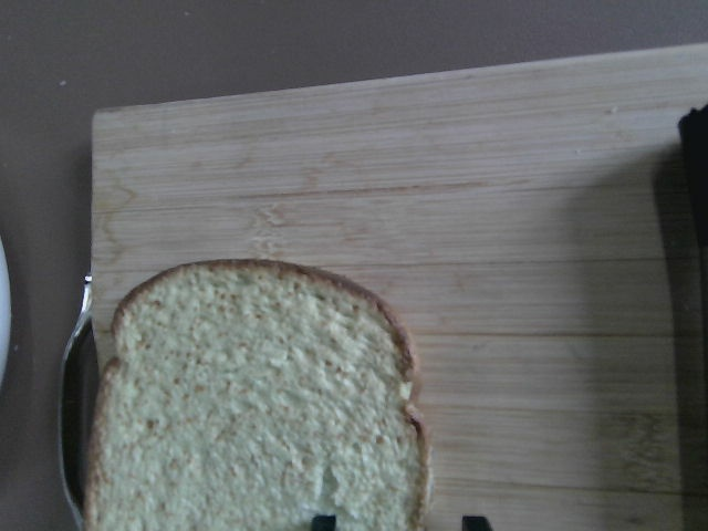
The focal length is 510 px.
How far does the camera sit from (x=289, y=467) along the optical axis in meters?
0.162

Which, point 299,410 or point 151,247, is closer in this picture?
point 299,410

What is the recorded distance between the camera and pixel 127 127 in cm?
20.0

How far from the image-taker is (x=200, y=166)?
0.631 ft

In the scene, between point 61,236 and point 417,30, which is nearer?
point 417,30

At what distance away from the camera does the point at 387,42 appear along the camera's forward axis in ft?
0.622

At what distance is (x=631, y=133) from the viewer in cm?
16.2

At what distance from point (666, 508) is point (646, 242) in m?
0.081

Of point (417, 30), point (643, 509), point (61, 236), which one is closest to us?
point (643, 509)

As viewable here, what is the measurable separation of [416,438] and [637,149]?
0.114 metres

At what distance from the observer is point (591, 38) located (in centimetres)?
17.3

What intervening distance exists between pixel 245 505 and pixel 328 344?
59mm

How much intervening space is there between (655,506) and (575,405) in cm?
3.7

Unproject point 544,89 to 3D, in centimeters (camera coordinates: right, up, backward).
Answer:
(6.2, 5.7, -16.8)

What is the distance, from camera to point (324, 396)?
16.0cm

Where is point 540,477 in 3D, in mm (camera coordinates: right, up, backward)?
(59, -68, -163)

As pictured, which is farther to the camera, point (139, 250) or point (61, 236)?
point (61, 236)

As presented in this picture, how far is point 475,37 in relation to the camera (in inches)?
7.17

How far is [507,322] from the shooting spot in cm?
16.7

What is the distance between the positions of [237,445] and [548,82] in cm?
15.6

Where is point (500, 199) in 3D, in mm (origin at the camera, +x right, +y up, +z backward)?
(48, 21, -169)

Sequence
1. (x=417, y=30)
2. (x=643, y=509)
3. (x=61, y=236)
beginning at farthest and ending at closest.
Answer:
1. (x=61, y=236)
2. (x=417, y=30)
3. (x=643, y=509)

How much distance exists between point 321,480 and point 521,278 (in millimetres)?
91
